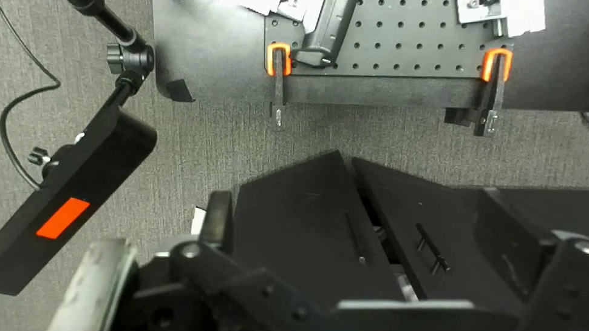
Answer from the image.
Between pixel (x=543, y=71) and pixel (x=213, y=302), the one lying at greater depth is pixel (x=543, y=71).
Comparing how far pixel (x=194, y=295) and pixel (x=588, y=25) are from the camera, the farther is pixel (x=588, y=25).
Checking pixel (x=25, y=15) against pixel (x=555, y=245), the farther from the camera turns out to be pixel (x=25, y=15).
From pixel (x=25, y=15) to pixel (x=213, y=302) it is 59.2 in.
The image puts pixel (x=425, y=57) at a depth of 23.6 in.
The vector from pixel (x=425, y=57) to pixel (x=543, y=71) has a length of 6.4 in.
